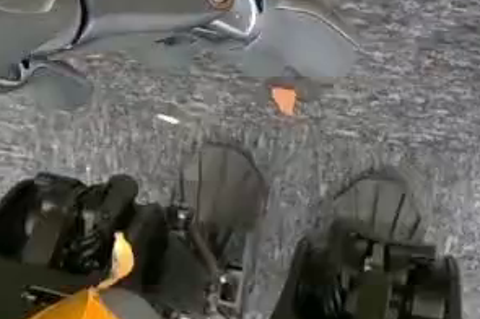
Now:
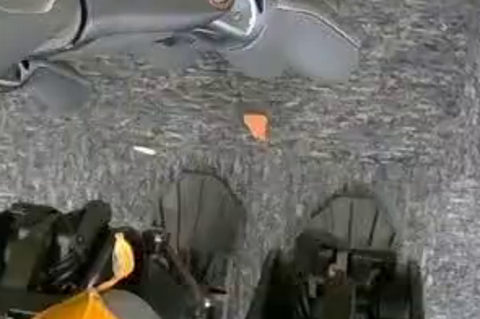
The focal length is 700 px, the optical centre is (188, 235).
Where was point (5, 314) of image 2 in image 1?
[26, 292]
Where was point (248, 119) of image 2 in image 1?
[276, 93]
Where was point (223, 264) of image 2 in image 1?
[241, 239]
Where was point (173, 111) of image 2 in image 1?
[199, 80]
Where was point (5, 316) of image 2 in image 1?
[26, 293]
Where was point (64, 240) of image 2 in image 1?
[89, 215]
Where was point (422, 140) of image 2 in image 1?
[454, 125]
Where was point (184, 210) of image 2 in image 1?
[205, 183]
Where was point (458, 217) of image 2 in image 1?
out of view
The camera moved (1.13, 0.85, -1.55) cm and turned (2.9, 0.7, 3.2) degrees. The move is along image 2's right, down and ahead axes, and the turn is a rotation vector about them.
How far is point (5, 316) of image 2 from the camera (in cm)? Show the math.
Match in image 1: (26, 293)
Lens distortion: small
Without the rotation = (26, 293) rotated by (-2.9, -0.7, -3.2) degrees = (21, 338)
Disparity in y = 338 - 316 = 22 px
Pixels from centre = 338 - 235 = 103 px
Depth = (focal length · move down - pixels from centre · move ahead) / disparity = (700 · 0.85 - 103 · (-1.55)) / 22 = (595 - (-159.65)) / 22 = 754.65 / 22 = 34.3 cm
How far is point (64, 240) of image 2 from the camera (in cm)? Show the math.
Match in image 1: (89, 215)
Lens distortion: small
Without the rotation = (89, 215) rotated by (-2.9, -0.7, -3.2) degrees = (80, 256)
Disparity in x = 80 - 64 = 16 px
Pixels from centre = 80 - 188 = -108 px
Depth = (focal length · move right - pixels from centre · move ahead) / disparity = (700 · 1.13 - (-108) · (-1.55)) / 16 = (791 - 167.4) / 16 = 623.6 / 16 = 39.0 cm
